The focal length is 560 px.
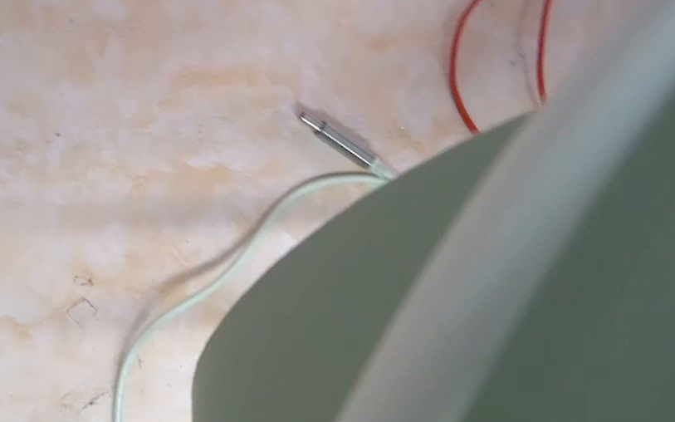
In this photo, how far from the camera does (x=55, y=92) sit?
0.275m

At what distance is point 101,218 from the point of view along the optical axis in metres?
0.277

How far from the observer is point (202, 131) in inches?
11.87

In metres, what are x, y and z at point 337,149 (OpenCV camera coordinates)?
(-0.003, -0.033, 0.328)

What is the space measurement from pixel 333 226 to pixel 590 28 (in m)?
0.363

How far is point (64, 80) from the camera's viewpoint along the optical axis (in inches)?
10.92

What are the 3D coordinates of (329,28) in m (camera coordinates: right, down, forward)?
(-0.008, -0.098, 0.333)

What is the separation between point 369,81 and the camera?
0.339 metres

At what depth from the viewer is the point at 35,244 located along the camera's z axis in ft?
0.866

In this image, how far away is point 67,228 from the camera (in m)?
0.271

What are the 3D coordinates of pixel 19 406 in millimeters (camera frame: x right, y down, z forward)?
(-162, 94, 254)

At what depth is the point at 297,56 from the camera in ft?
1.066

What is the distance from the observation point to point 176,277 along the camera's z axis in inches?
11.36
